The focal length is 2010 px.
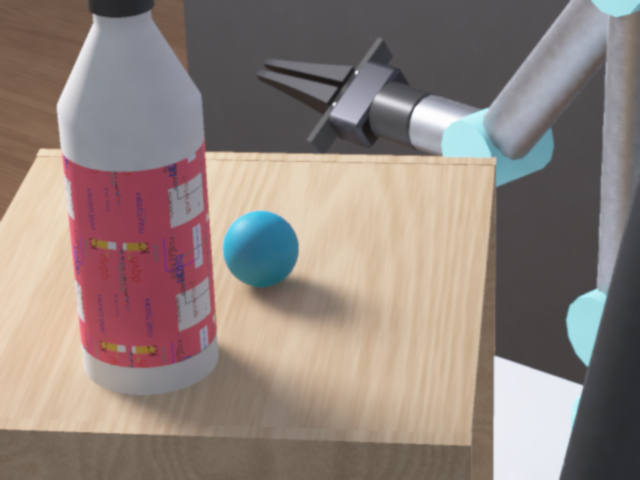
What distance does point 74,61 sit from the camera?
3847 millimetres

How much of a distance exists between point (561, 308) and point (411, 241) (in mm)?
1230

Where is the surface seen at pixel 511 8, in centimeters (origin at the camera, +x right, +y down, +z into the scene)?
(20.7, -25.0, 217.3)

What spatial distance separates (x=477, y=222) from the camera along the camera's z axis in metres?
1.106

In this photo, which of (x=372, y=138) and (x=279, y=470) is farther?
(x=372, y=138)

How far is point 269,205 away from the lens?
113.3cm

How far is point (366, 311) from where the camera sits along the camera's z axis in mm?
1022

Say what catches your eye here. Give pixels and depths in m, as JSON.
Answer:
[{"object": "bottle", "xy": [138, 207], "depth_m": 0.912}]

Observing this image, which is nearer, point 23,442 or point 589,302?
point 23,442

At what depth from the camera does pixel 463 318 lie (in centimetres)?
101.3

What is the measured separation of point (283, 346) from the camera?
0.994 metres

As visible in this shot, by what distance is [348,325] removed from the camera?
1010 mm

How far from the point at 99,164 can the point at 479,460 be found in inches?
17.62

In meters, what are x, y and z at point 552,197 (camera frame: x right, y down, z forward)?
(0.259, -0.047, 2.240)

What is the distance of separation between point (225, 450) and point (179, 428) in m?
0.024

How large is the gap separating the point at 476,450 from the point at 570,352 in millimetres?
1068

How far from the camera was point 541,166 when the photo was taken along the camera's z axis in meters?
1.568

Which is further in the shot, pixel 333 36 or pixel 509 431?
pixel 333 36
